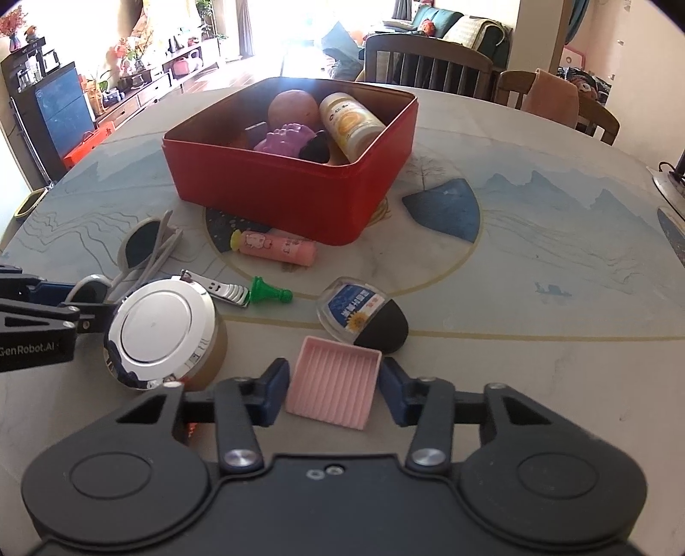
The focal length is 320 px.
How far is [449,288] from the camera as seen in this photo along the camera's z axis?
199mm

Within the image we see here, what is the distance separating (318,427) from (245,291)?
0.096 meters

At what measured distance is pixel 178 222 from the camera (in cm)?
23.7

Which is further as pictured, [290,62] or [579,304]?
[290,62]

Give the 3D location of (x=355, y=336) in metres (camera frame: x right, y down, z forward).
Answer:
(0.009, 0.022, 0.165)

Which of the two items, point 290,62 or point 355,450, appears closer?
point 355,450

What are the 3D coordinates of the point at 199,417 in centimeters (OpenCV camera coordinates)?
(-4.1, 3.7, 8.4)

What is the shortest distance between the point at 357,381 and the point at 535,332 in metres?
0.127

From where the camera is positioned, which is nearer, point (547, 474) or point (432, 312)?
point (547, 474)

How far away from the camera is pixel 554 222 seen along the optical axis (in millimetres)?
245

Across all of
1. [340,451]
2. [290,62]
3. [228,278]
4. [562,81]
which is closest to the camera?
[340,451]

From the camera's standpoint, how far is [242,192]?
0.214 meters

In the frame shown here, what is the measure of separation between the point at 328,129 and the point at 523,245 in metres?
0.206

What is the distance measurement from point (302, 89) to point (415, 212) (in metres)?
0.200

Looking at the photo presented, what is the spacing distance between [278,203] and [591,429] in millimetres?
255

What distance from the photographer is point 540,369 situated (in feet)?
0.534

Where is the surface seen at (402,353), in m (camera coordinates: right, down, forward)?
(0.036, 0.033, 0.172)

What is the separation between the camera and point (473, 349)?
0.565 feet

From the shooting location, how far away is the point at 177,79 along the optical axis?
2.428 meters

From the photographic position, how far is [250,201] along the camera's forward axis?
21.8cm

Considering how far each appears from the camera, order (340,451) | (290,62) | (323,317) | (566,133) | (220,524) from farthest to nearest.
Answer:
1. (290,62)
2. (566,133)
3. (323,317)
4. (340,451)
5. (220,524)

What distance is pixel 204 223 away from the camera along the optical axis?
23.6cm

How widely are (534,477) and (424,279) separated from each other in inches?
6.49
